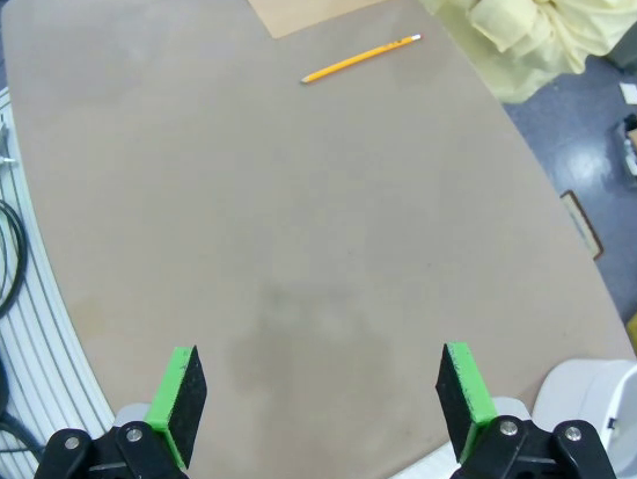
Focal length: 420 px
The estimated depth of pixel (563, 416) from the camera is 35.8 centimetres.
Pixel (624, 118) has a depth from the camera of 150.3 centimetres.
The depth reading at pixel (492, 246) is 46.4 centimetres.
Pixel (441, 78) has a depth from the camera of 50.6 centimetres.
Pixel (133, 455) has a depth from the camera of 8.5 centimetres.
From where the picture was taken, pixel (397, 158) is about 47.9 centimetres away.
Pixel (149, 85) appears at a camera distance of 48.3 centimetres.
